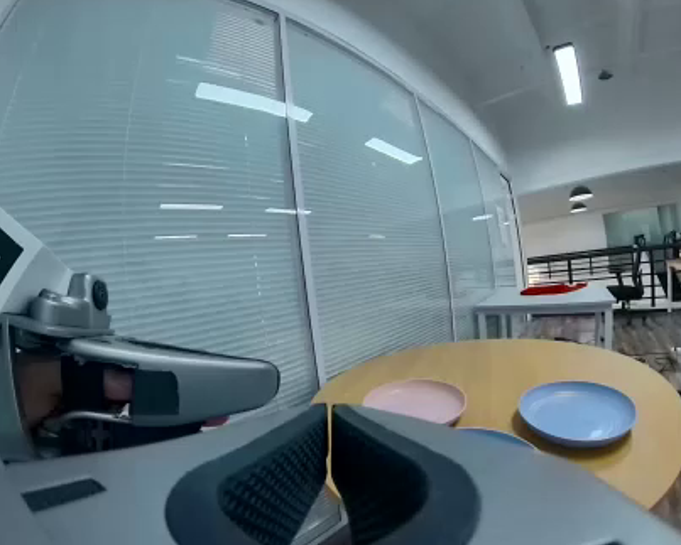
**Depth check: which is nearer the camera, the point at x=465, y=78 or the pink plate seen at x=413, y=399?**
the pink plate seen at x=413, y=399

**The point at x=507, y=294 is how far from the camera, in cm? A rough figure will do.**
222 cm

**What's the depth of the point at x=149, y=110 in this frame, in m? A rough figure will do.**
0.59 m

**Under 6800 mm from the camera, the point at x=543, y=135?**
yes

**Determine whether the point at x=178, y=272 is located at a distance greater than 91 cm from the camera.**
no

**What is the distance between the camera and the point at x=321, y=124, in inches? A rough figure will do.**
41 in

